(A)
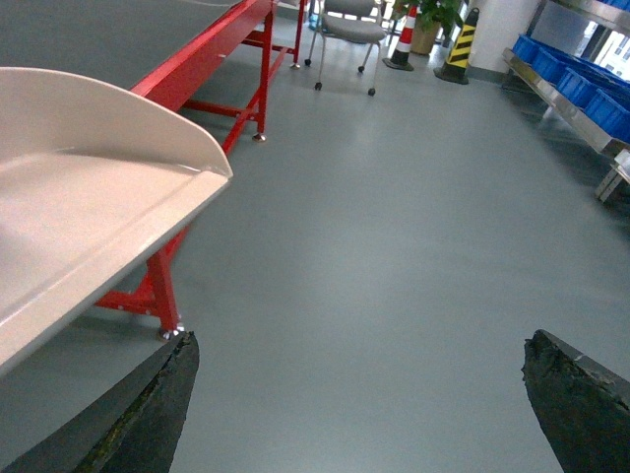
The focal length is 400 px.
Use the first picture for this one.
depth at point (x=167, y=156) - 296 mm
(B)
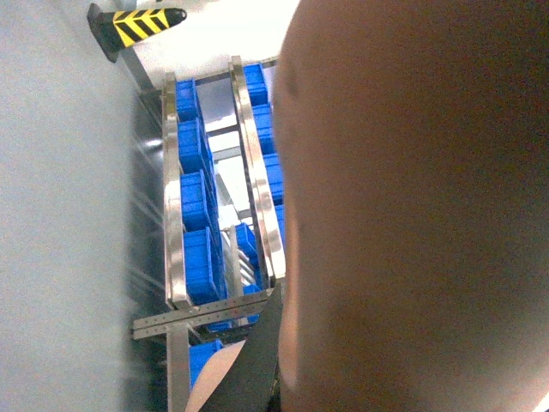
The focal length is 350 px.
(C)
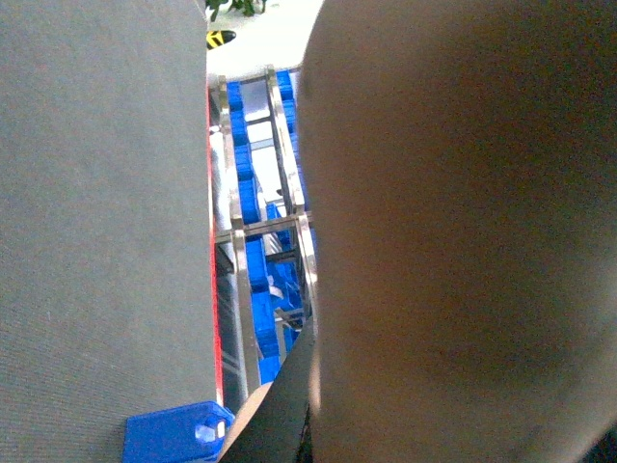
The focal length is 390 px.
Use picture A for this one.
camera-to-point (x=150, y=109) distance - 283 mm
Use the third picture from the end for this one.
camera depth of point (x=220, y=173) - 297 mm
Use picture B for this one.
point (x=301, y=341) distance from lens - 69 mm
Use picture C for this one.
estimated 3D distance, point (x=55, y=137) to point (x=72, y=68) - 103 mm
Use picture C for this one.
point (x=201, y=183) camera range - 771 mm
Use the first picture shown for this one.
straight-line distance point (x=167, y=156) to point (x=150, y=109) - 35 mm
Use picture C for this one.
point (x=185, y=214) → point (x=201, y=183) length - 150 mm
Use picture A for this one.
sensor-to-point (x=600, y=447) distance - 75 mm
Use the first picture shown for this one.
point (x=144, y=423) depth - 75 mm
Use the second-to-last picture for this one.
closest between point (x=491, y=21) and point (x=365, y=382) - Point (x=491, y=21)
